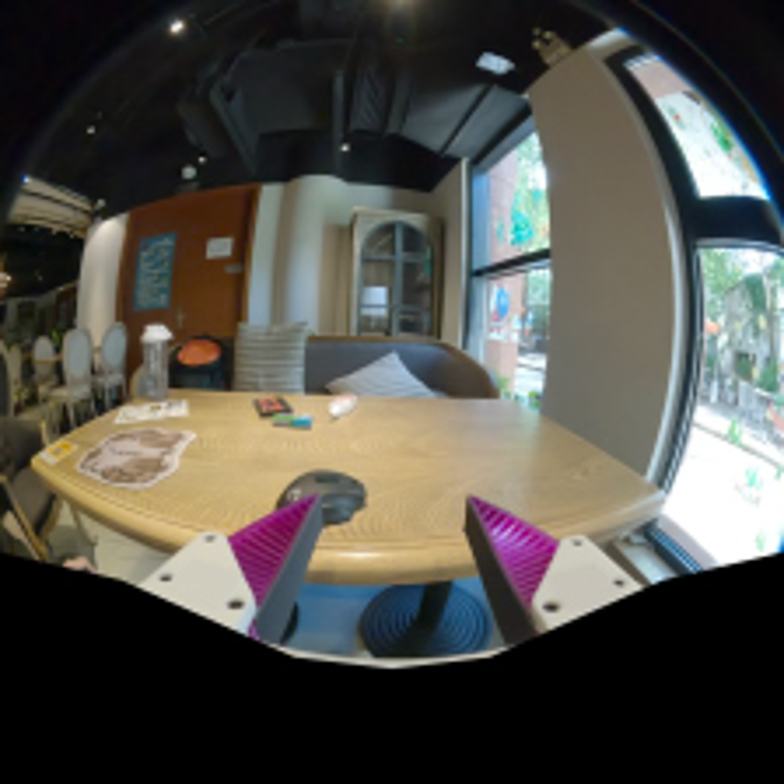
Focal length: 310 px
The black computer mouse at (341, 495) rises 36 millimeters from the table.
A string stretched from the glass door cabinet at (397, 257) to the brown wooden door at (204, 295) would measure 2130 millimeters.
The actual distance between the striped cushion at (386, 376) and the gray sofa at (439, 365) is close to 369 millimeters.
